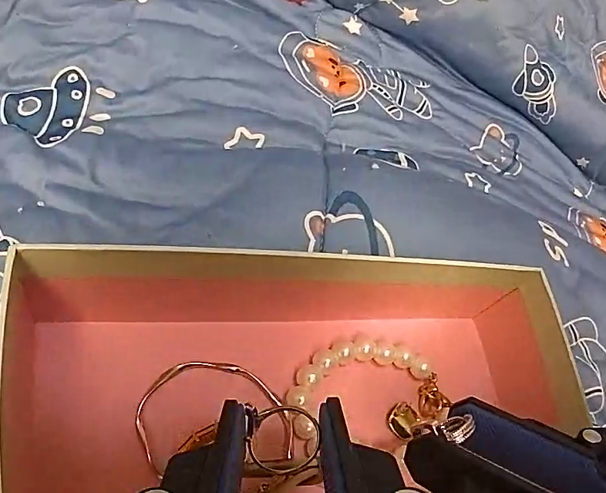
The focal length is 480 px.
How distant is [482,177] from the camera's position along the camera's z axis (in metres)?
0.318

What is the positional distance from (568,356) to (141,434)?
0.163 meters

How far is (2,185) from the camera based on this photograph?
170mm

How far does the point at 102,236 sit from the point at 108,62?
11.4cm

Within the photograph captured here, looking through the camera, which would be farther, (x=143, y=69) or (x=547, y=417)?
(x=143, y=69)

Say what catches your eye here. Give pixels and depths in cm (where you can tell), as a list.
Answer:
- thin gold ring (279, 440)
- blue quilt (171, 119): 23.1 cm
- silver ring (462, 431)
- thin gold bangle (163, 389)
- pearl bracelet (364, 350)

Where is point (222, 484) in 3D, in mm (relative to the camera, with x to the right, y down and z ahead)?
(-16, 46, 83)

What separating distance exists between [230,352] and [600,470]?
0.132 meters

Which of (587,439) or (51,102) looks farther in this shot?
(51,102)

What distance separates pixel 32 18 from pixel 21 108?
56 millimetres

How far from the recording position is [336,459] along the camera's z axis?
0.301 ft

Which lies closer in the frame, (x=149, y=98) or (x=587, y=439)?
(x=587, y=439)

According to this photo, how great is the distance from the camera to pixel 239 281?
0.481 feet

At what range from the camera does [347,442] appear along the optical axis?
0.097 meters

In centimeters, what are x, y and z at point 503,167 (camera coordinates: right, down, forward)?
(15.7, -6.5, 34.6)

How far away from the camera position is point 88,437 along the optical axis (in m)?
0.130

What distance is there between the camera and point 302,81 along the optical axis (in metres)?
0.281

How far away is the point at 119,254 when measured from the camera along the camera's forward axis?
0.399 ft
